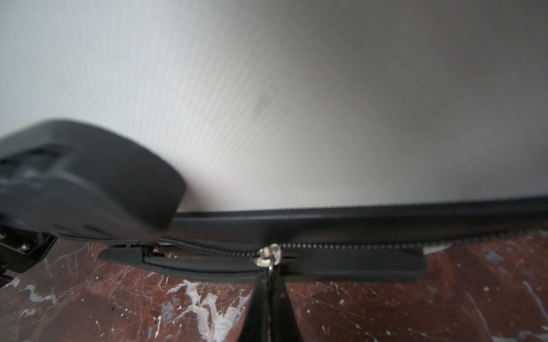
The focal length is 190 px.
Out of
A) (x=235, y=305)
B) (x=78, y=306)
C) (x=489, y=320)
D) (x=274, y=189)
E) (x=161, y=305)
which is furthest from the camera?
(x=78, y=306)

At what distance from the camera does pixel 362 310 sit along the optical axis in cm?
13.4

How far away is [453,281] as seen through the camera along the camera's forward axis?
0.406 feet

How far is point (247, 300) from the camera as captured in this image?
0.168 metres

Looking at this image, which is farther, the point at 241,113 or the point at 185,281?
the point at 185,281

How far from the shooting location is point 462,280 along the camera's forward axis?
0.123 meters

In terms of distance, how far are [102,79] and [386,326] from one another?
182 mm

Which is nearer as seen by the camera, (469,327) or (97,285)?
(469,327)

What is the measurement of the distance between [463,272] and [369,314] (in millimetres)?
65

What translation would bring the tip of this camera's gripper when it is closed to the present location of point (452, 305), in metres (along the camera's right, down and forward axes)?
(0.116, 0.026, 0.025)

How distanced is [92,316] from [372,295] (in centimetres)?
30.7

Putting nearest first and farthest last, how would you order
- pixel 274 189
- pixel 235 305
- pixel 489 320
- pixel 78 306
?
pixel 274 189 < pixel 489 320 < pixel 235 305 < pixel 78 306

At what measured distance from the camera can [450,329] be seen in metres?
0.115

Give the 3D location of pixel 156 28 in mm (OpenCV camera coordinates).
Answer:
(-21, -26, 37)

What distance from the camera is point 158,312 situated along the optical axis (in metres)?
0.197

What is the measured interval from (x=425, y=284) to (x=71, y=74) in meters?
0.194

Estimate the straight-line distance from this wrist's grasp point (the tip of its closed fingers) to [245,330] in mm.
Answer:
34

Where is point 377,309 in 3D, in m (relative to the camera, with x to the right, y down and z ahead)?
(0.076, 0.088, 0.131)

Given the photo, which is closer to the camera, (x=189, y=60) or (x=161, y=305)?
(x=189, y=60)

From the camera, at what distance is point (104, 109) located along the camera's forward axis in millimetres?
47

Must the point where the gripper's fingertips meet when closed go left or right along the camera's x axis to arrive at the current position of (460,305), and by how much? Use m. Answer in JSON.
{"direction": "right", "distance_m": 0.120}

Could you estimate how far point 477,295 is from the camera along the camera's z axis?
117 millimetres

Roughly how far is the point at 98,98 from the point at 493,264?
20.9 cm

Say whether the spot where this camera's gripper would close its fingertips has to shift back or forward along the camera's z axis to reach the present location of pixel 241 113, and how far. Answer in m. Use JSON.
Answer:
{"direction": "back", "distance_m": 0.051}

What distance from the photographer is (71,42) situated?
0.132 feet

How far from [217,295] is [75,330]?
0.201 m

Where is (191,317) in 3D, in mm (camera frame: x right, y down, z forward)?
(-70, 127, 181)
